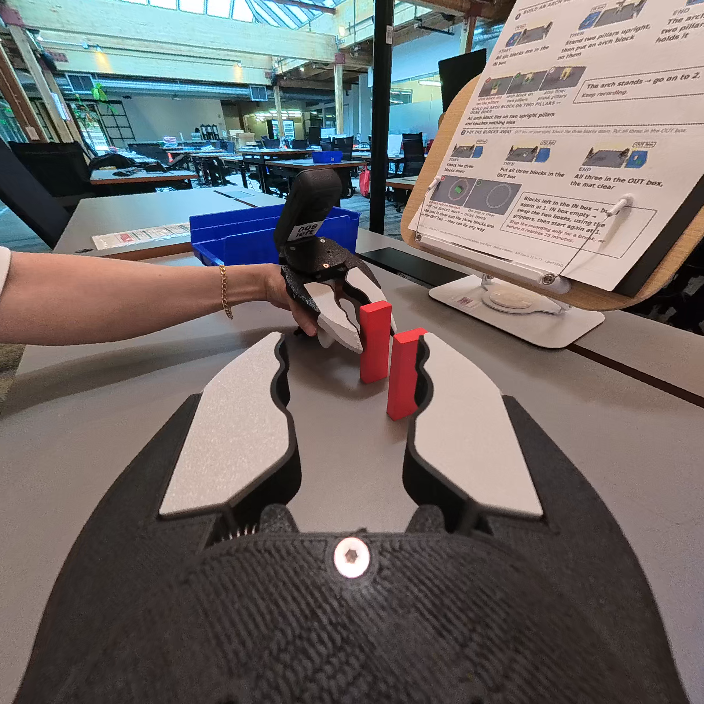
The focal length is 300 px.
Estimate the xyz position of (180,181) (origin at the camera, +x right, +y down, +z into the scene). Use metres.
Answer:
(-1.527, -1.524, 2.637)

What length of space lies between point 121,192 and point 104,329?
3.034 m

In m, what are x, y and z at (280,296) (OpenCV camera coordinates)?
(-0.089, -0.069, 0.366)

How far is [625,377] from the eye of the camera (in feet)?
1.090

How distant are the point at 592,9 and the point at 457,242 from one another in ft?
0.837

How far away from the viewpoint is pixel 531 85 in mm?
349

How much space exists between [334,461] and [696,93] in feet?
1.416

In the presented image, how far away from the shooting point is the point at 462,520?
0.214 feet

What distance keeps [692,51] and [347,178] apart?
377.7 cm

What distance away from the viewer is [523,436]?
0.077 metres

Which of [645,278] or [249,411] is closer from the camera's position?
[249,411]

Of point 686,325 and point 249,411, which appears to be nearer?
point 249,411

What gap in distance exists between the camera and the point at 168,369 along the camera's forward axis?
1.169 feet

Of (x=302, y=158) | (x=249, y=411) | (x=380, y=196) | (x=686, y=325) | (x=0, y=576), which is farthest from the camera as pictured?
(x=302, y=158)

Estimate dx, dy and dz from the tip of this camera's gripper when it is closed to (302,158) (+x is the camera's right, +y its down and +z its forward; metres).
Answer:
(-0.678, -2.652, 3.916)

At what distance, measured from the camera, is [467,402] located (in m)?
0.088

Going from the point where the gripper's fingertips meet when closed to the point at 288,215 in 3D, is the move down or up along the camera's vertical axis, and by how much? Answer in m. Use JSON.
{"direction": "up", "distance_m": 0.131}

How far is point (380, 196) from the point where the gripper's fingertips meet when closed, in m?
0.951

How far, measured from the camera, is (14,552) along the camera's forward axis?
0.196m

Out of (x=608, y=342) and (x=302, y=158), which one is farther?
(x=302, y=158)

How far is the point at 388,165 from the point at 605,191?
5504 mm

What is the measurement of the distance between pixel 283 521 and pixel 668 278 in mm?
353

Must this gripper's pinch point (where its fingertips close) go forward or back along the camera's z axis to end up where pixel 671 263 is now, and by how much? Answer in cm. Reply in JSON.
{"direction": "forward", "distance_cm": 10.3}

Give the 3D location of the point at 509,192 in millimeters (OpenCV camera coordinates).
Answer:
(189, -192, 356)

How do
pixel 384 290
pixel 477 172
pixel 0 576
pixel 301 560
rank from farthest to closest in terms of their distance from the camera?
pixel 384 290 > pixel 477 172 > pixel 0 576 > pixel 301 560

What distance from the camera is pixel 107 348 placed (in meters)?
0.395

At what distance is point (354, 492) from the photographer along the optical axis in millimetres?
228
